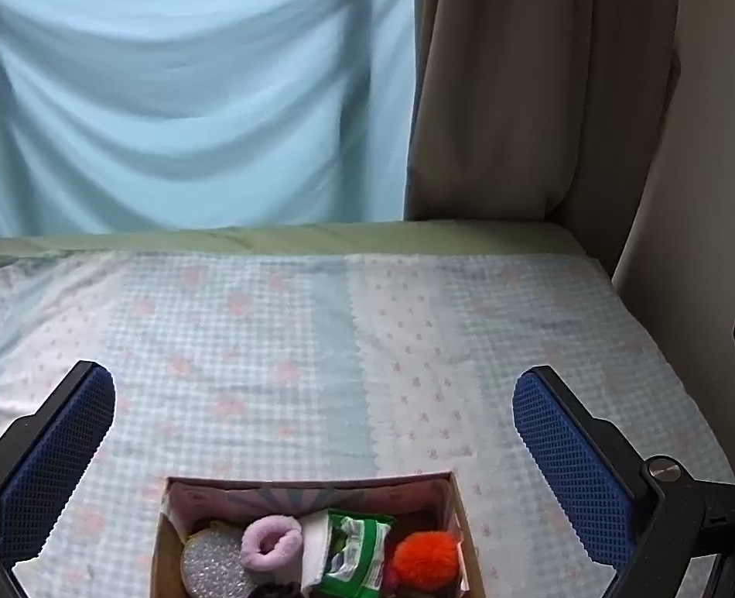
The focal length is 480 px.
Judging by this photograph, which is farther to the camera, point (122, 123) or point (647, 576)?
point (122, 123)

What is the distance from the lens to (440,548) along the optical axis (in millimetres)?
459

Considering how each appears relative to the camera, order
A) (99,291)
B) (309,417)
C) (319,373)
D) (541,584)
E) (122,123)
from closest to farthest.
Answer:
(541,584)
(309,417)
(319,373)
(99,291)
(122,123)

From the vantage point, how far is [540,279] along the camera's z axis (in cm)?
89.7

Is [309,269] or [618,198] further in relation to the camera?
[618,198]

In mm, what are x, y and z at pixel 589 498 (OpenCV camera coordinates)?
(46, 42, 85)

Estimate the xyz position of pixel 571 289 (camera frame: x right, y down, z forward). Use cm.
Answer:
(40.1, -0.9, 87.9)

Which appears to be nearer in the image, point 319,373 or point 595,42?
point 319,373

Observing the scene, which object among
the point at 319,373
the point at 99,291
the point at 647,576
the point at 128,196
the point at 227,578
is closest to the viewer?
the point at 647,576

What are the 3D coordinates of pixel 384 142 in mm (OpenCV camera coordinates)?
(45, -387, 1141)

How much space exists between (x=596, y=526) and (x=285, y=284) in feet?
2.626

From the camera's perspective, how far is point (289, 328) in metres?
0.783

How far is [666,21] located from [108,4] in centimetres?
122.1

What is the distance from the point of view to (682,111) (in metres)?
0.797

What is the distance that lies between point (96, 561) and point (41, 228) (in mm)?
1057

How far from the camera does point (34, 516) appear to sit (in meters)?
0.072

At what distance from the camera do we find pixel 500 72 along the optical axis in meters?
0.827

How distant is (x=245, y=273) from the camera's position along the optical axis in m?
0.865

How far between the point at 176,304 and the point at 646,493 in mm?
820

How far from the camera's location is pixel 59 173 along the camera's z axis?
1.038m

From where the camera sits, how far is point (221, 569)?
1.471 feet

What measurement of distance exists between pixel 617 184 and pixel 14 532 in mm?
1160

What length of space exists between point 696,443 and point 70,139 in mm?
1475
